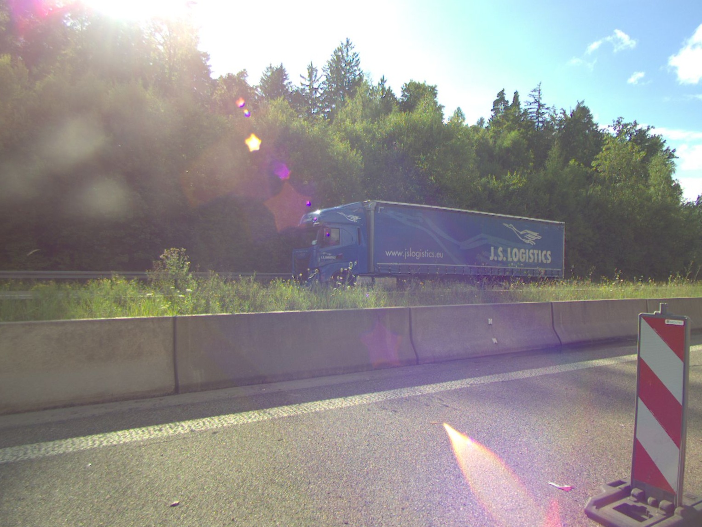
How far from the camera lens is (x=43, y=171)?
72.3ft

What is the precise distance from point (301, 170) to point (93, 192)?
38.9 ft

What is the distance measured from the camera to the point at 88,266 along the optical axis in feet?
77.7

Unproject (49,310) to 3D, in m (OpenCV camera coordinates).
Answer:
(-3.44, 0.52, 5.16)

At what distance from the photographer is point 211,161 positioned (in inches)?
1160

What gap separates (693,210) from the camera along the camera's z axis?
209 feet

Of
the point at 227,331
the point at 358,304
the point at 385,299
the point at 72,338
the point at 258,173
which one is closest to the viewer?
the point at 72,338

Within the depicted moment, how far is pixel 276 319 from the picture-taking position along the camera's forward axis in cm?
600

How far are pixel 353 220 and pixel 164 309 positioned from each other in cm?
1426

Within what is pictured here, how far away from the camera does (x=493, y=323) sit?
8083mm

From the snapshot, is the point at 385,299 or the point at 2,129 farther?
the point at 2,129

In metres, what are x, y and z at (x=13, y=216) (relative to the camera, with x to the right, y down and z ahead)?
(-15.72, -2.10, 21.04)

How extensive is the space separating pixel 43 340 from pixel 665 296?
12875 millimetres

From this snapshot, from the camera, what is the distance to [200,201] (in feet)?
86.4

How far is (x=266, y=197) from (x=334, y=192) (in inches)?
175

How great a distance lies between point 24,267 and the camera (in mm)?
22012

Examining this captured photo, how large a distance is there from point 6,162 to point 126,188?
5.06m

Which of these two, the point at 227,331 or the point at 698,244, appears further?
the point at 698,244

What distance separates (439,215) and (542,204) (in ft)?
87.0

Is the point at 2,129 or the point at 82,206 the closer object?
the point at 2,129

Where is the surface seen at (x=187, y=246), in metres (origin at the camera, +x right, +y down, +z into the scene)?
(-9.47, -0.94, 26.20)

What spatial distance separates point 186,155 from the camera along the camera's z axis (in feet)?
87.7

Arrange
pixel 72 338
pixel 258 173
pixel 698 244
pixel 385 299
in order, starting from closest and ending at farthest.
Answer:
pixel 72 338, pixel 385 299, pixel 258 173, pixel 698 244
